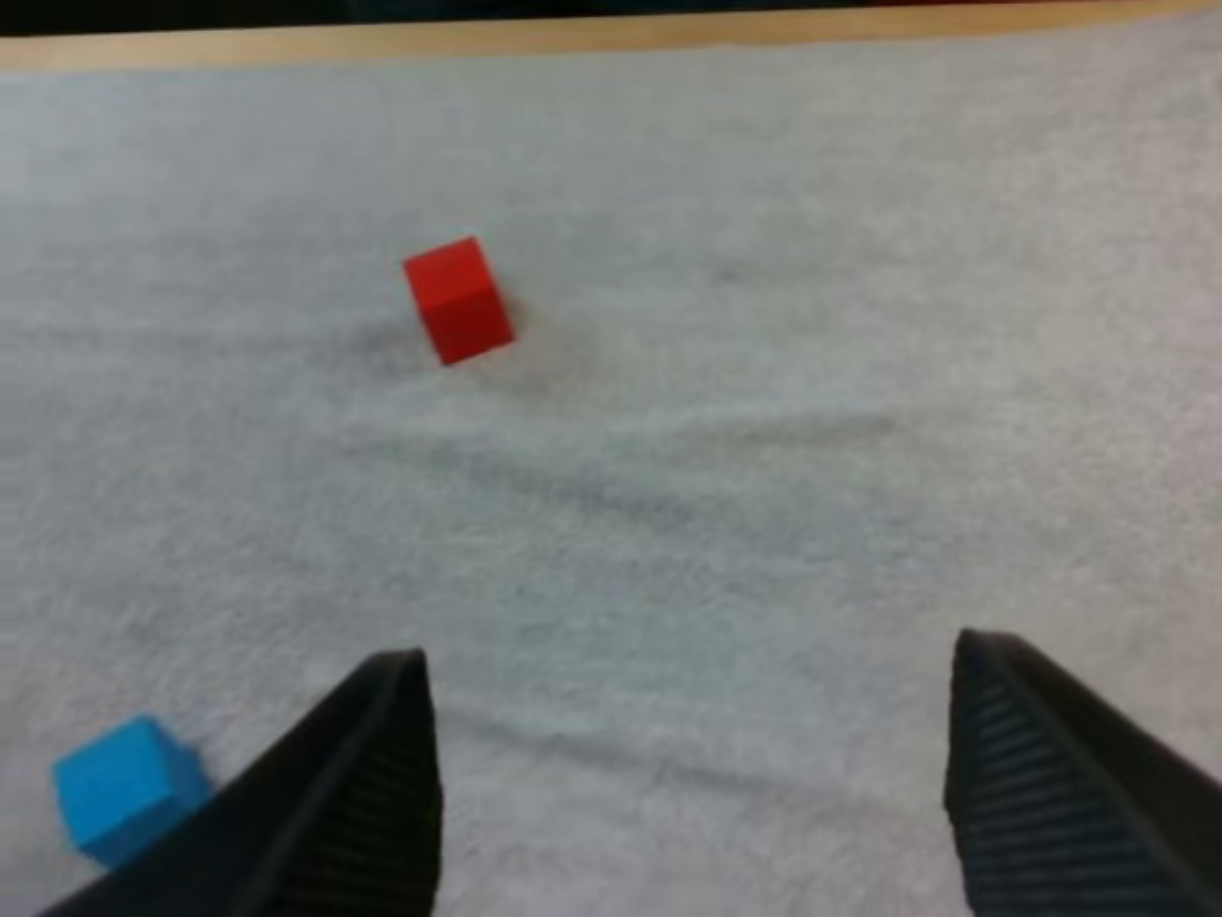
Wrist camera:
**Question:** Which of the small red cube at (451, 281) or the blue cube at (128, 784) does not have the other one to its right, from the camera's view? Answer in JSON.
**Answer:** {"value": "the small red cube"}

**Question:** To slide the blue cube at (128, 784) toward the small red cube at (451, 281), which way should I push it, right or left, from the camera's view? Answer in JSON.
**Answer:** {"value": "right"}

